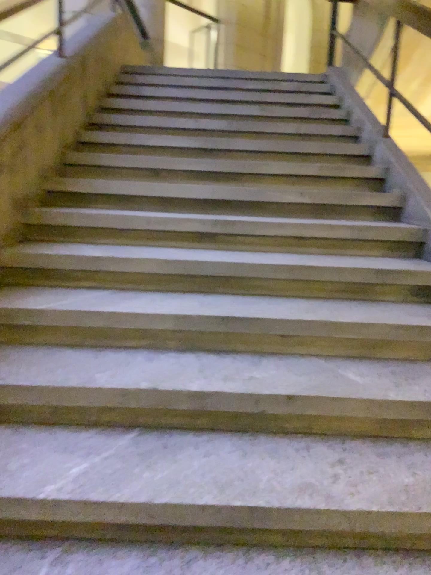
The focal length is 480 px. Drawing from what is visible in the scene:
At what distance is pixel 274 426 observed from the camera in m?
1.54

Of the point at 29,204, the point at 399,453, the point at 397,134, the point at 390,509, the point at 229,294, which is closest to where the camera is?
the point at 390,509

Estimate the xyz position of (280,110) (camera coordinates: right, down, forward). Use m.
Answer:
(0.52, -1.36, 3.82)

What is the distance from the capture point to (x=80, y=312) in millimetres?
1793

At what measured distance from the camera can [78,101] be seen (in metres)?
3.21

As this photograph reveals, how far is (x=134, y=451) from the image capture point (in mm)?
1393

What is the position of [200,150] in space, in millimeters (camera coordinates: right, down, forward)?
(-99, -876, 3230)

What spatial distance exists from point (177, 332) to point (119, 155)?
1684 mm

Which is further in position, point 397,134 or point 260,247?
point 397,134

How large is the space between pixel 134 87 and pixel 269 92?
1189 millimetres

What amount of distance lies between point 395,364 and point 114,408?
3.26 ft

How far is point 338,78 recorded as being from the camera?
4379mm

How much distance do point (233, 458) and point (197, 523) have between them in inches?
8.9

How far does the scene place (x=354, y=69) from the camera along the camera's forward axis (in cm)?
441

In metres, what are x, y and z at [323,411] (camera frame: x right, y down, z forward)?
(0.35, 0.42, 1.54)

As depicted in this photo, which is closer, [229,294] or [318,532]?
[318,532]

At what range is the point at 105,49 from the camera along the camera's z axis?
3.95 meters

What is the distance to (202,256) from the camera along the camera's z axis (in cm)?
205

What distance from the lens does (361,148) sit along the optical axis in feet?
10.3

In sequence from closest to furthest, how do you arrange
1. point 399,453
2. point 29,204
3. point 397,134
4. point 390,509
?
point 390,509 → point 399,453 → point 29,204 → point 397,134

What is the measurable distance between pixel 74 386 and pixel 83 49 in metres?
2.68

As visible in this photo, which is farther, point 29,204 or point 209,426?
point 29,204

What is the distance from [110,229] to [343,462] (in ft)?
5.00
